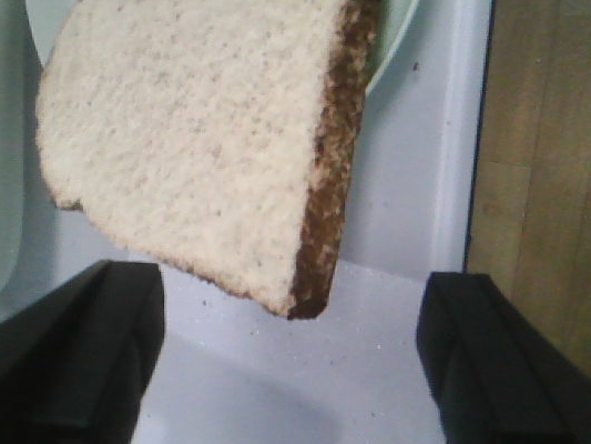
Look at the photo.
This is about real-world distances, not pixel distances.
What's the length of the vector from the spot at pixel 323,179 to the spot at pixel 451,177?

Looks like 0.046 meters.

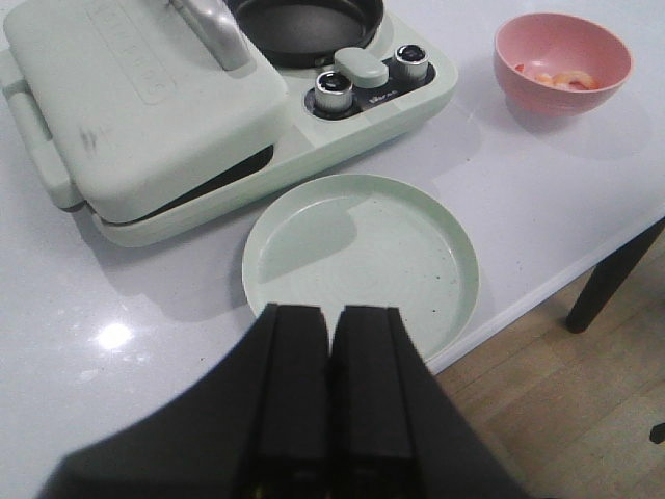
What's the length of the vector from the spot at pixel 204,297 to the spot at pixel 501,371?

Looks like 0.980 meters.

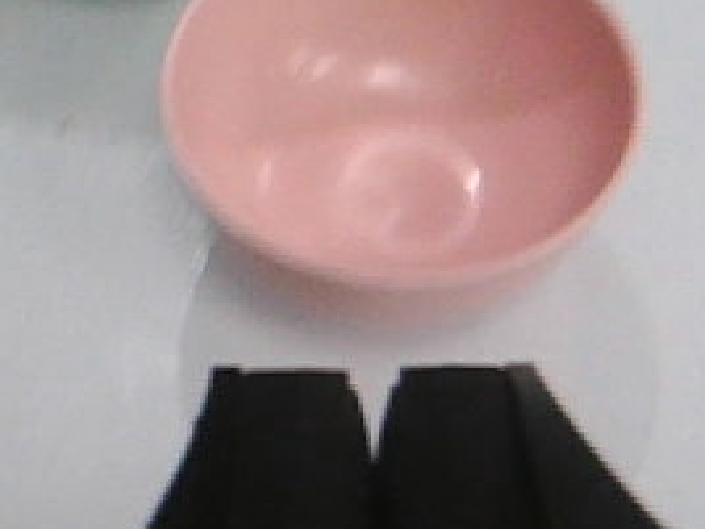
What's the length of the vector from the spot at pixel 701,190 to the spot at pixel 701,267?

Looks like 0.029 meters.

